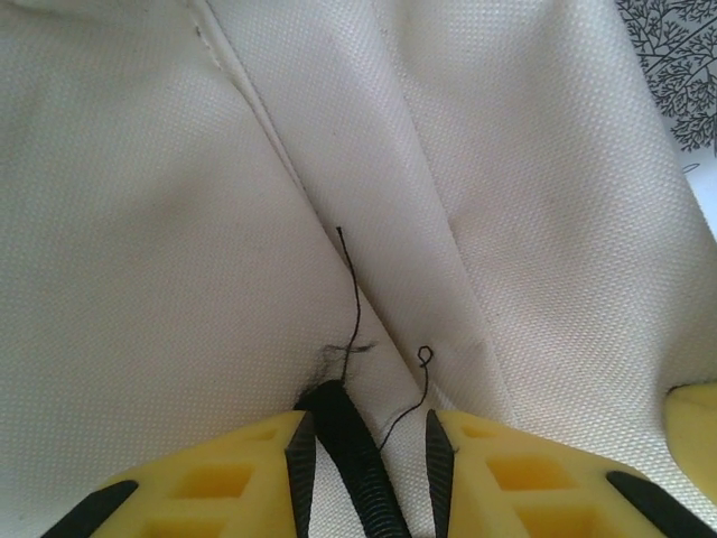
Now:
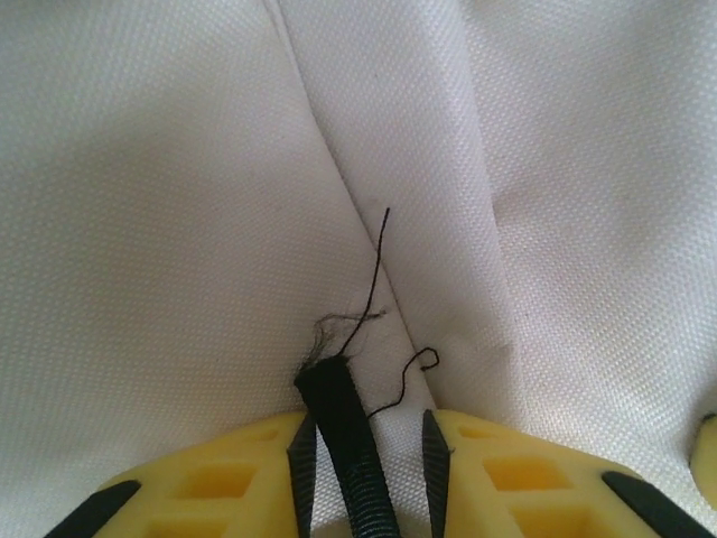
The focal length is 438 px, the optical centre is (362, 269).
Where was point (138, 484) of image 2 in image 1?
on the gripper
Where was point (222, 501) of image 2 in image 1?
on the gripper
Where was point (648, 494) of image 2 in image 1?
on the gripper
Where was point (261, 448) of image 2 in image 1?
on the gripper
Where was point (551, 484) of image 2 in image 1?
on the gripper
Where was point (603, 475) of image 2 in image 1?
on the gripper
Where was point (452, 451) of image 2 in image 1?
on the gripper
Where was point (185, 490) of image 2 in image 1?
on the gripper
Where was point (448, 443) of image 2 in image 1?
on the gripper
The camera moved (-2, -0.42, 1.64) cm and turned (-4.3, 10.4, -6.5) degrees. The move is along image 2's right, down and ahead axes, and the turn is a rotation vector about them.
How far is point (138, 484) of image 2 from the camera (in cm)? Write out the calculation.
Match in image 1: it moves with the camera, so can't triangulate
Estimated depth ≈ 6.2 cm
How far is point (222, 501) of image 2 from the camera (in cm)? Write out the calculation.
Match in image 1: it moves with the camera, so can't triangulate
Estimated depth ≈ 5.8 cm
